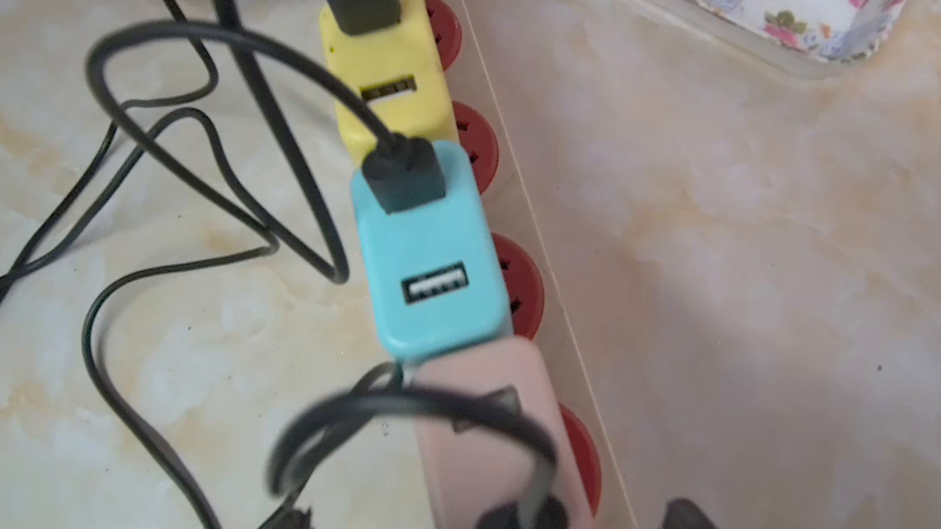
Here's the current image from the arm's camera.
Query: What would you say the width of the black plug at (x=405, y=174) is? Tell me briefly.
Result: Close to 14 millimetres.
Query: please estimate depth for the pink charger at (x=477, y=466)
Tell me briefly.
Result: Approximately 93 millimetres.
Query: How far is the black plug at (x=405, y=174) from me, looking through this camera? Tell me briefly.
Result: Close to 105 millimetres.
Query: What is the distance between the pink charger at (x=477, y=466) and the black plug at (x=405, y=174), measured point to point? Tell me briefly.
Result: Looks like 49 millimetres.
